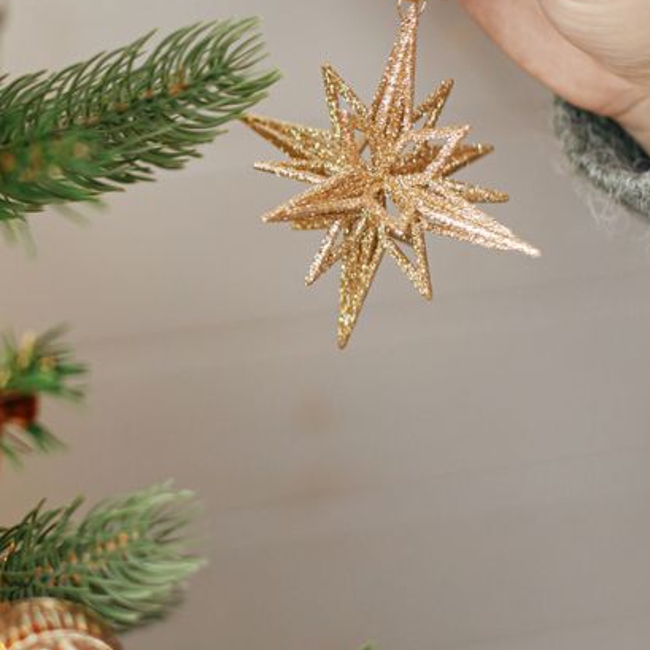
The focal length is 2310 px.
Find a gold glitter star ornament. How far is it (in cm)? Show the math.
Location: (382, 177)
Endpoints: (347, 340), (401, 5)
Size in pixels = sqrt((401 - 347)^2 + (340 - 5)^2) = 339 px
Real size ≈ 10.4 cm
Depth = focal length * real size / size in pixels = 2310 * 10.4 / 339 = 70.9 cm
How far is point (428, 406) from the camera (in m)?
1.175
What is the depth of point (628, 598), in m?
1.253
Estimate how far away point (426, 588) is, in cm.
121.0
